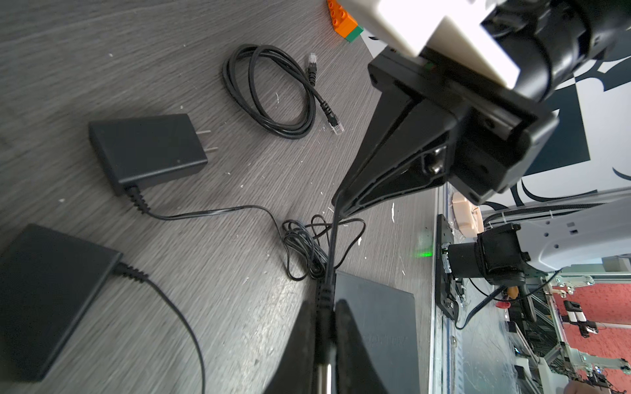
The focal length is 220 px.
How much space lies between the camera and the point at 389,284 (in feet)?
1.024

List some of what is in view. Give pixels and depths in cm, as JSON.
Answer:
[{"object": "plug", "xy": [322, 340], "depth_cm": 7.4}]

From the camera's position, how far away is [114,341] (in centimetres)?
11.7

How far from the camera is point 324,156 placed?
0.280m

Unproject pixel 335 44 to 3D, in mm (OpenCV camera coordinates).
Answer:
(22, -231, 379)

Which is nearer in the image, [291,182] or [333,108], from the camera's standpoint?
[291,182]

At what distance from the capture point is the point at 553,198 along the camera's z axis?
60.9 centimetres

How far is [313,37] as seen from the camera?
0.333 meters

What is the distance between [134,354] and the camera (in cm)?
12.1

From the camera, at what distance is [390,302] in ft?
0.850

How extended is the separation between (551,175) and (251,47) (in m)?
0.787

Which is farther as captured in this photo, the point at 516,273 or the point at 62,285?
the point at 516,273

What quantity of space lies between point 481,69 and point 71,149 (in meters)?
0.219

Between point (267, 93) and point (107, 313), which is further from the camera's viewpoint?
point (267, 93)

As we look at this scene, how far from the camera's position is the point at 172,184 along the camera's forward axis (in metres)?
0.154

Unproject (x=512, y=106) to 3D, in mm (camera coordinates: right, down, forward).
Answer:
(85, -34, 99)

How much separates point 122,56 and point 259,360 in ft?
0.738

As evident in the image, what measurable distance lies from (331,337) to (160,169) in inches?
4.98
